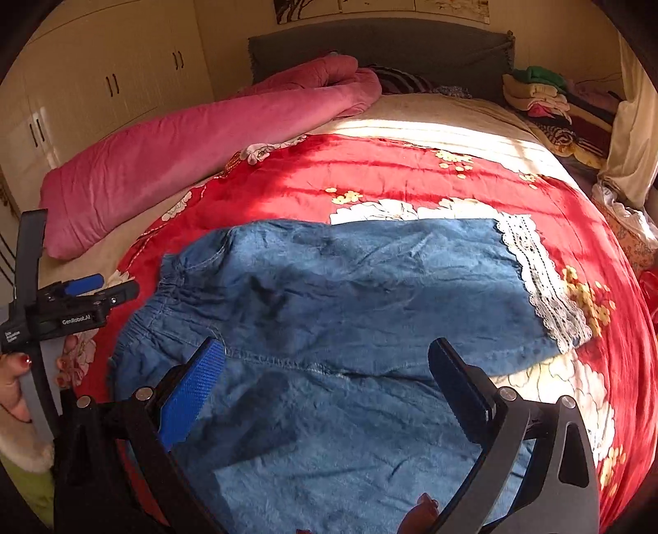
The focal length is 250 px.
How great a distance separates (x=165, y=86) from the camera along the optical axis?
157.0 cm

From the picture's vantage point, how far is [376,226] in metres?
0.29

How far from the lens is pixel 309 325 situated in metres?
0.22

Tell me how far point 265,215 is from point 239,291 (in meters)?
0.13

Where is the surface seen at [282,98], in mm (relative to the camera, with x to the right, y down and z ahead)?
(-131, -515, 621)

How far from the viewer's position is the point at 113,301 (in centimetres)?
16.4

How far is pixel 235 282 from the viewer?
262 millimetres

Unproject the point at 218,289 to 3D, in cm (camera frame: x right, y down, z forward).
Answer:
(-12.0, 2.2, 26.2)

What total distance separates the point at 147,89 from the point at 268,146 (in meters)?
2.23

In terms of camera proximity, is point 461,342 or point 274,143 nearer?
point 461,342

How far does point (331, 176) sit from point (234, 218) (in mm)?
182

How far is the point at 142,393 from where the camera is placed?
2.45 inches

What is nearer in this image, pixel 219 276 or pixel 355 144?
pixel 219 276

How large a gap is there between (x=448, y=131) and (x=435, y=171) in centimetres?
35.7

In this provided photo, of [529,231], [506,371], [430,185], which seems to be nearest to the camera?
[506,371]

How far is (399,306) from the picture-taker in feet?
0.75

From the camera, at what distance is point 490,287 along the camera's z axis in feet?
0.75
